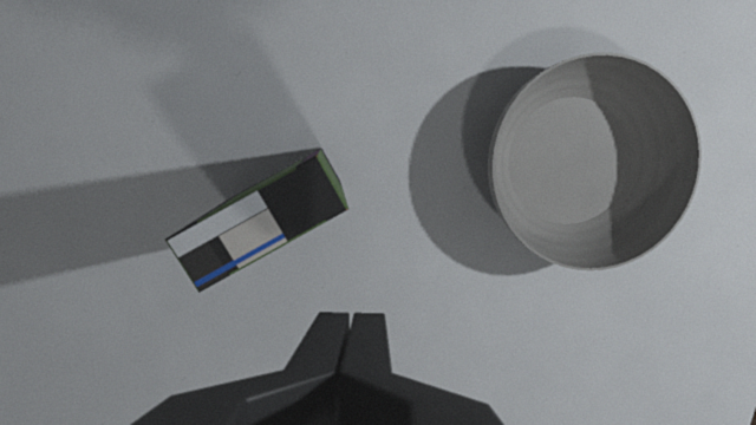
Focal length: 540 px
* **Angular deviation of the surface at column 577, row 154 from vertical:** 90°
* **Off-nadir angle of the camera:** 10°
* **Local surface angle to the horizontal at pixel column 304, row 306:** 0°
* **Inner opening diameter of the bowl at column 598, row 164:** 106 mm
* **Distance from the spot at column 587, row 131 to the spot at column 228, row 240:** 214 mm
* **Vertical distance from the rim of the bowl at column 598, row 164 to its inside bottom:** 32 mm
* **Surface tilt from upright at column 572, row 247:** 38°
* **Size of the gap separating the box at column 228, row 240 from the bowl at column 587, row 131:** 74 mm
